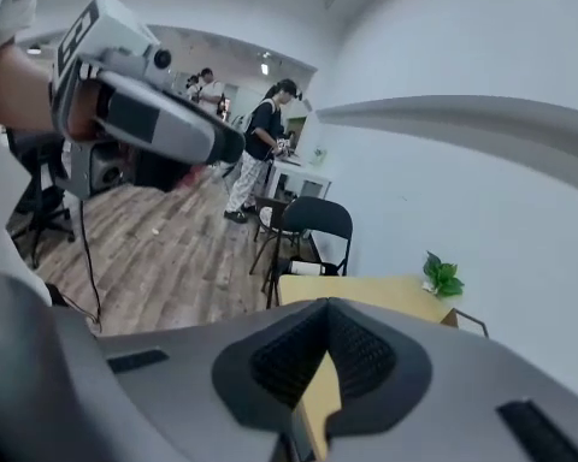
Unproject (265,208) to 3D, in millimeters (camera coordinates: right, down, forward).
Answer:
(-202, -186, 1562)

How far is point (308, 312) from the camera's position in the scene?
0.324ft

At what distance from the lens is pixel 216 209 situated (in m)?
2.19

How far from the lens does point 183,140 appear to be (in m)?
0.09

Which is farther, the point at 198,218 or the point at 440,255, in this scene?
the point at 198,218

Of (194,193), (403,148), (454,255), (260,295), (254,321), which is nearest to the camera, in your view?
(254,321)

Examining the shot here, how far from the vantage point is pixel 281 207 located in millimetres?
1196

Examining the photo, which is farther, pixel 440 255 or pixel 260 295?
pixel 260 295

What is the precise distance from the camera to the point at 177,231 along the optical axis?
168.0 centimetres

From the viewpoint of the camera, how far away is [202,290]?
1252 millimetres

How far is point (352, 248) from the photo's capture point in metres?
1.28

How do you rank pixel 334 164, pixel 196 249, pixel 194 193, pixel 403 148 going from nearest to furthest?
pixel 403 148 < pixel 196 249 < pixel 334 164 < pixel 194 193

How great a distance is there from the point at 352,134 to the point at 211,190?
205.0 cm

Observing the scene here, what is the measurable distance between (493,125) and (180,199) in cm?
278.2

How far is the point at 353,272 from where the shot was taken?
4.029ft

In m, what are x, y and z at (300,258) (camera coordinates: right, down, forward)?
(0.065, 0.160, 1.077)

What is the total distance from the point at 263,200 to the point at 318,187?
2.981 feet

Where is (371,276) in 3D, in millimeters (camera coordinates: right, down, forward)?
(492, 287, 1030)

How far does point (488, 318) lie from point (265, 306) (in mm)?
1242

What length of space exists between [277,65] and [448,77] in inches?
185.61

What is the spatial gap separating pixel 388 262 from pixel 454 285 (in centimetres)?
40.8

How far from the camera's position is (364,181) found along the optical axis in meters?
1.24
